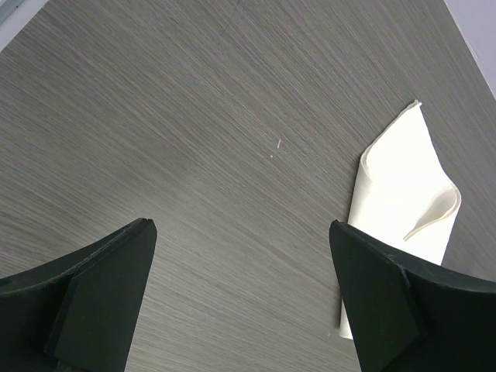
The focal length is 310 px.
### What is the projected distance from the fingertips to the large cream-white cloth napkin at <405, 203> along the approach direction, in centimetres? Leave out the unit.
19.8

### gripper to the large cream-white cloth napkin at <405, 203>: go left or go right?
right

